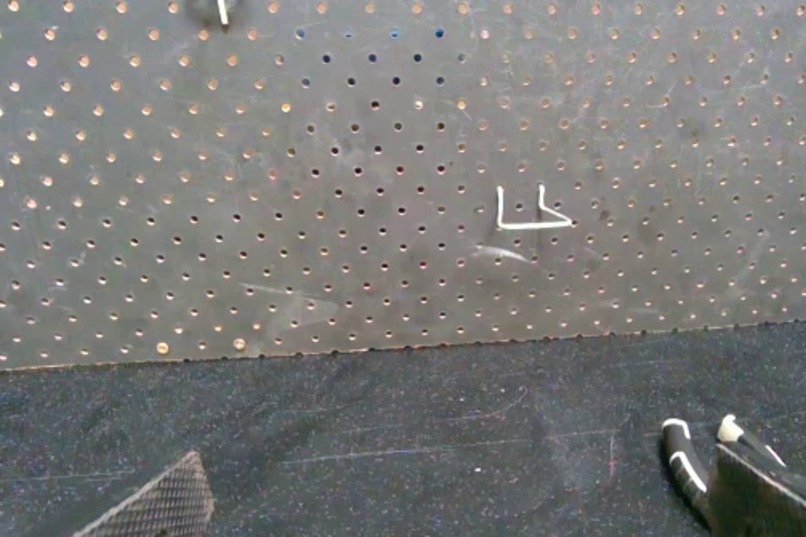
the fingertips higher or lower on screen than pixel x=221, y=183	lower
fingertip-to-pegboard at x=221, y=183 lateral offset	0.151m to the left
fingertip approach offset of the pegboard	0.231m
